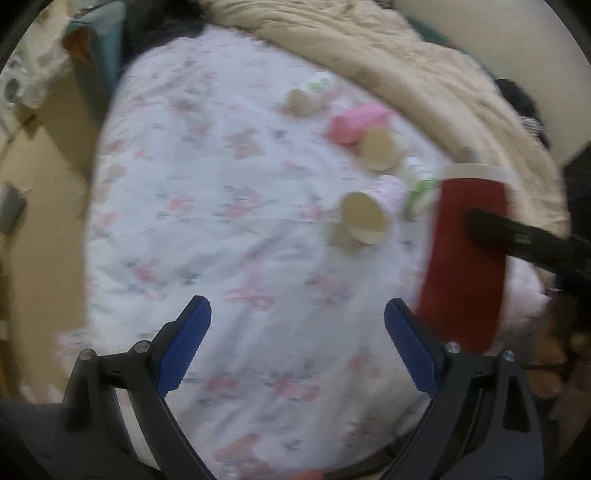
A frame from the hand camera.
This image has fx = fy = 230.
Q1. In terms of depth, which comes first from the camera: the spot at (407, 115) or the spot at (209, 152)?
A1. spot at (209, 152)

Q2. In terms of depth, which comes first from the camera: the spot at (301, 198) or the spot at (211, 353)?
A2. spot at (211, 353)

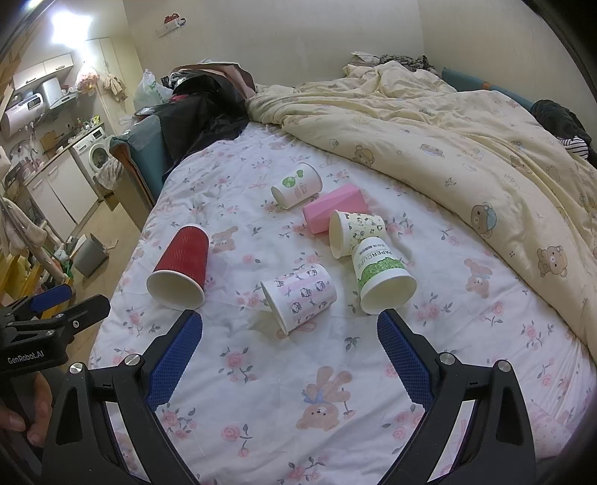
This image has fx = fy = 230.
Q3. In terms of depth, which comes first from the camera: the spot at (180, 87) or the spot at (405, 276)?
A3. spot at (405, 276)

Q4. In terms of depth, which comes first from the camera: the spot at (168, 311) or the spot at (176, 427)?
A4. spot at (176, 427)

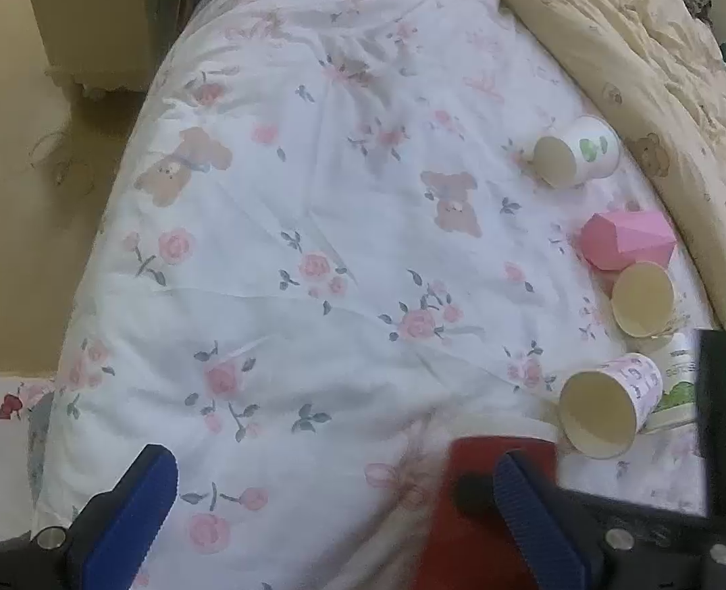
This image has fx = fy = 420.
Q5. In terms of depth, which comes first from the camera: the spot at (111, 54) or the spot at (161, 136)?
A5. spot at (161, 136)

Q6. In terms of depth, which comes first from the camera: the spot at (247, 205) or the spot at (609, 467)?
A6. spot at (247, 205)

